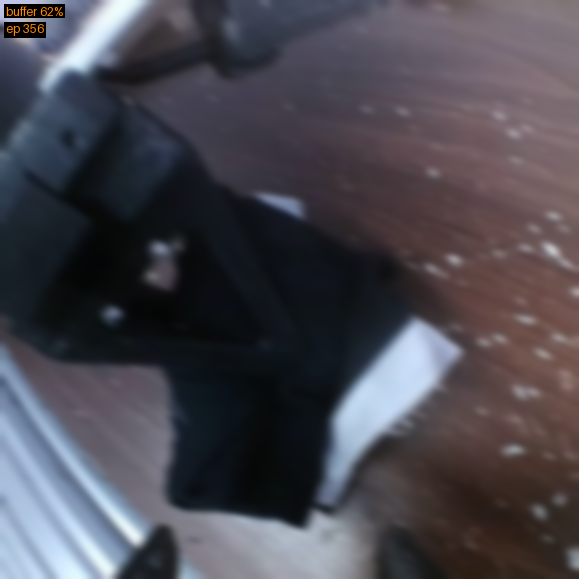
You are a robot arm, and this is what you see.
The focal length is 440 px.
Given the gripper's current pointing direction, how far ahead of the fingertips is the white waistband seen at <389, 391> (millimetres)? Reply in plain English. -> The remaining forward travel before the fingers are even with the white waistband seen at <389, 391> is 51 mm.
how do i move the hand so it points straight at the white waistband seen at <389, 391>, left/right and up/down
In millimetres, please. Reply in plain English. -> Relative to where the gripper currently aims, the white waistband seen at <389, 391> lies 36 mm right and 9 mm up.
